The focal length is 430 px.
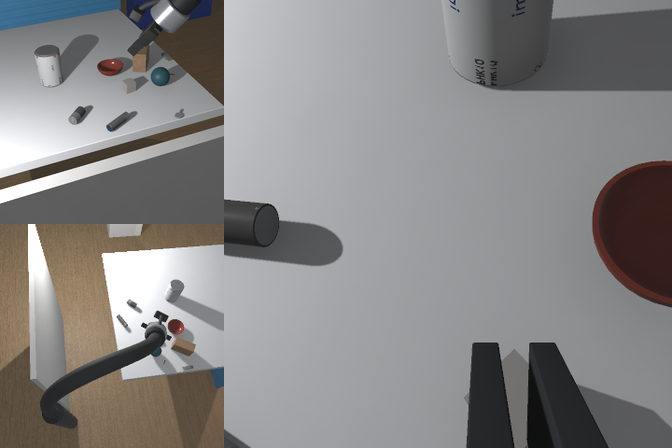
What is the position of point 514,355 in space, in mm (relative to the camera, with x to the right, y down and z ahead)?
(30, 58, 189)

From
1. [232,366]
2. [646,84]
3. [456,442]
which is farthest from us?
[646,84]

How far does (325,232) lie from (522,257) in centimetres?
12.0

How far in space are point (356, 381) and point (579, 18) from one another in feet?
1.010

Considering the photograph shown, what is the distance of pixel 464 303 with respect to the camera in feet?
0.769

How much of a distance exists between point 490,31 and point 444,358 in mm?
196

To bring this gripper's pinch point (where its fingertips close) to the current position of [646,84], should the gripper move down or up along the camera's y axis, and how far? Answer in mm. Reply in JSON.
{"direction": "up", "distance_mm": 134}

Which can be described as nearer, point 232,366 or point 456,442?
point 456,442

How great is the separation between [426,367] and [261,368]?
0.289 ft

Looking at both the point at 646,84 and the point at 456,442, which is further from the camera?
the point at 646,84

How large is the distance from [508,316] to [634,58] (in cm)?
21.5

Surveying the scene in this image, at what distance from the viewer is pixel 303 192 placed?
28.3 cm

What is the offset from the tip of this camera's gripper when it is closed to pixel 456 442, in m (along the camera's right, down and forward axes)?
(-0.010, 0.066, 0.109)

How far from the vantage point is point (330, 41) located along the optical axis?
0.354 m

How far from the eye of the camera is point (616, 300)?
8.89 inches

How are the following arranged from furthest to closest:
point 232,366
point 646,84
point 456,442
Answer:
point 646,84
point 232,366
point 456,442

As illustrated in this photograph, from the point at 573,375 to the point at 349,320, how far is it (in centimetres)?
12.1

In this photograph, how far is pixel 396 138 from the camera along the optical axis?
0.296 metres

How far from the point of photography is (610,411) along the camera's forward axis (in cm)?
20.1

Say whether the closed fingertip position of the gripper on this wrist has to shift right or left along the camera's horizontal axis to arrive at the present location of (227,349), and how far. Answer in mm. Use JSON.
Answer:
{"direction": "left", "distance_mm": 134}

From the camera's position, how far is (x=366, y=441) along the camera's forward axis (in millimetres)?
207

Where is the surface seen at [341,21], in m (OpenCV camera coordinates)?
(-0.090, -0.171, 0.366)

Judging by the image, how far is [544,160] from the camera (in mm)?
274

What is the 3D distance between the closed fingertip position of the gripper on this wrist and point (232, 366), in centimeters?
19.4

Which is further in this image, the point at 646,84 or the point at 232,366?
the point at 646,84

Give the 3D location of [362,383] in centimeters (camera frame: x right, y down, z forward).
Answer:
(-4.3, 8.2, 22.0)

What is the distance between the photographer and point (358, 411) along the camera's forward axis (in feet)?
0.702
